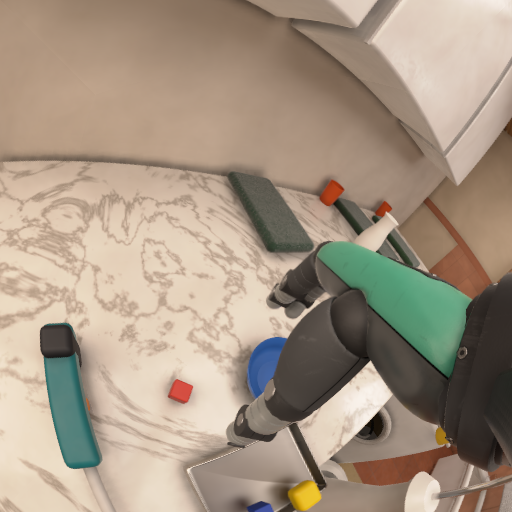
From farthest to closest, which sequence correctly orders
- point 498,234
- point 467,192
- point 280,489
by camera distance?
point 467,192 → point 498,234 → point 280,489

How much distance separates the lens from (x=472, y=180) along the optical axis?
166.3 cm

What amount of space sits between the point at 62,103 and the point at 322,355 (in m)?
0.861

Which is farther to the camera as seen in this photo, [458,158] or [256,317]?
[458,158]

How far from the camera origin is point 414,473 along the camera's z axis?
1.205 m

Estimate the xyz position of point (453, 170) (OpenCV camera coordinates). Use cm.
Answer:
(117.0, -50.6, 100.8)

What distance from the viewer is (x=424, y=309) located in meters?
0.062

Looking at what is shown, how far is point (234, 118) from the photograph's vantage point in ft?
2.532

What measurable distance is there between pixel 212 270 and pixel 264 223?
26.4cm

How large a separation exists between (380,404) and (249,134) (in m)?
1.051

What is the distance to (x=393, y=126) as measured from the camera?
107.8cm

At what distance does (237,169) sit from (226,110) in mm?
287

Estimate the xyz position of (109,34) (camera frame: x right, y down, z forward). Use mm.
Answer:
(-398, -602, 356)

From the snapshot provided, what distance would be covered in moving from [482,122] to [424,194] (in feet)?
4.726

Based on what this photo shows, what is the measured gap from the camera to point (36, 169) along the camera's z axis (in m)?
0.488

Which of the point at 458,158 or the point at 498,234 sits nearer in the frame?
the point at 458,158

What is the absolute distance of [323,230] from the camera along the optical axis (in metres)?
1.059

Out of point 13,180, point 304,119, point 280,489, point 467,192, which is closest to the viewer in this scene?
point 280,489

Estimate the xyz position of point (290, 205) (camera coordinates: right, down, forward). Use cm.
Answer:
(15.7, -22.9, 106.0)

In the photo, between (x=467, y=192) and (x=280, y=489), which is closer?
(x=280, y=489)

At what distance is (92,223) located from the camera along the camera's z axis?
0.502 metres

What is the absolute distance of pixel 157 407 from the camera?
33.4 cm

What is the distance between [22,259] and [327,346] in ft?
1.958
